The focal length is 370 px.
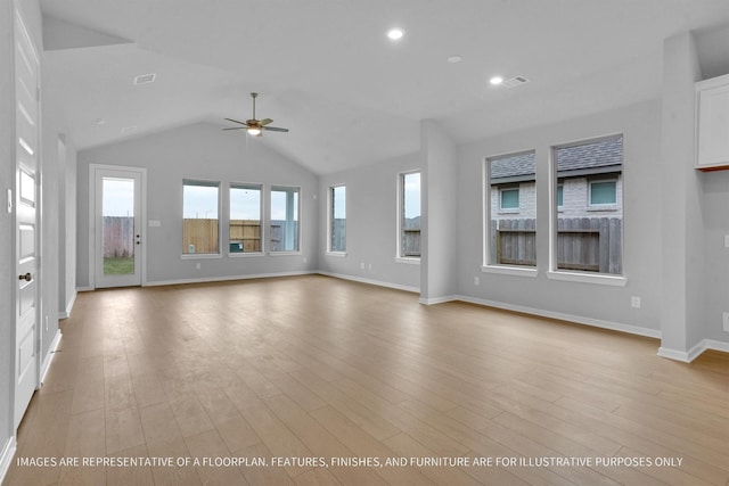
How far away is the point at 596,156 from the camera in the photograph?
185 inches

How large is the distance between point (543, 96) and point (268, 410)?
15.2ft

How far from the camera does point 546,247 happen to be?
199 inches

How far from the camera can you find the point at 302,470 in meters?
1.78

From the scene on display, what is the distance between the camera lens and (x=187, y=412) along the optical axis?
7.67ft

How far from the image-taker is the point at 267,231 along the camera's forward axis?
937 centimetres

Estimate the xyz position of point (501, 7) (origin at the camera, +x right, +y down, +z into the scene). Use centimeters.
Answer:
(108, -186, 294)

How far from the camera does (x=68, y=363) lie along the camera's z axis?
3201 millimetres

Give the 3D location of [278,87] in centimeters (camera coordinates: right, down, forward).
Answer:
(-136, -247, 589)

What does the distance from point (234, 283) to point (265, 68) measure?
522 centimetres

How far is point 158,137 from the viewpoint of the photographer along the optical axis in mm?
7883

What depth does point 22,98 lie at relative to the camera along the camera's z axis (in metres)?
2.21

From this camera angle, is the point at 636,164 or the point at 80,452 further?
the point at 636,164

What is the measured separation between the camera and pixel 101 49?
130 inches

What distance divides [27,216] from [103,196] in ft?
19.3

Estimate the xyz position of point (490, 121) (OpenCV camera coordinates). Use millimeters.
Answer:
(1826, -1769, 5402)

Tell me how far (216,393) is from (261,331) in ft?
5.38

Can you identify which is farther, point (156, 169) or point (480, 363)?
point (156, 169)

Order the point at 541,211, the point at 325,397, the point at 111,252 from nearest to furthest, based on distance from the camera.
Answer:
1. the point at 325,397
2. the point at 541,211
3. the point at 111,252

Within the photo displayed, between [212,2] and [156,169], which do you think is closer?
[212,2]

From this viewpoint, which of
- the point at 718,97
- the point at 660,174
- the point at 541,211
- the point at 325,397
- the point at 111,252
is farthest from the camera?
the point at 111,252

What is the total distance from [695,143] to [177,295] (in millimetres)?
7360

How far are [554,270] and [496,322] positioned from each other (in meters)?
1.16
